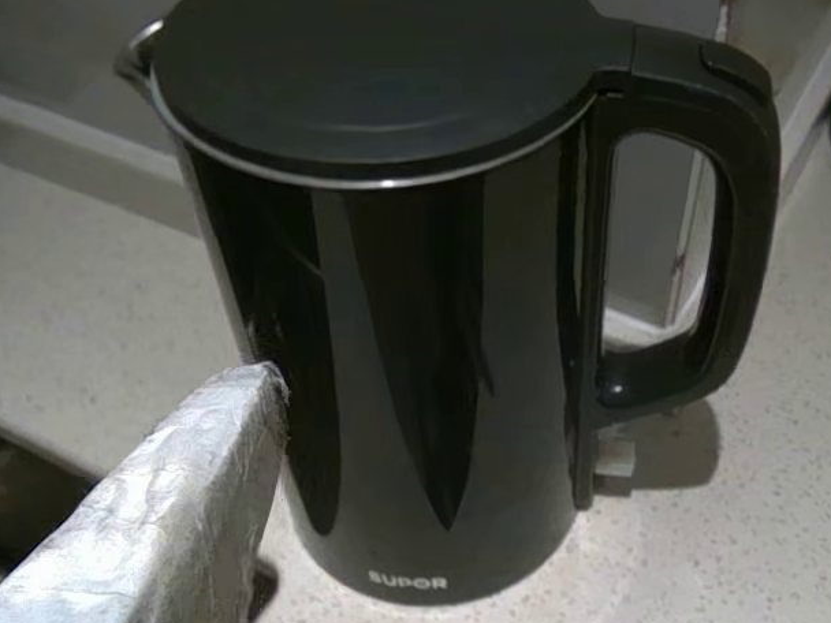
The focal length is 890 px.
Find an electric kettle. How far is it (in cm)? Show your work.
Position in the image: (413, 301)
Edges: (232, 328), (772, 113)
Span in pixels = sqrt((772 - 232)^2 + (328 - 113)^2) = 581 px
Real span ≈ 18.5 cm
Depth = focal length * real span / span in pixels = 890 * 18.5 / 581 = 28.3 cm
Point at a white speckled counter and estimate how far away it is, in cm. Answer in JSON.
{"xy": [763, 586], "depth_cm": 40.1}
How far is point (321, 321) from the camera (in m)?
0.269
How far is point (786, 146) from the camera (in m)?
0.533
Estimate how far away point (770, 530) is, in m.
0.419
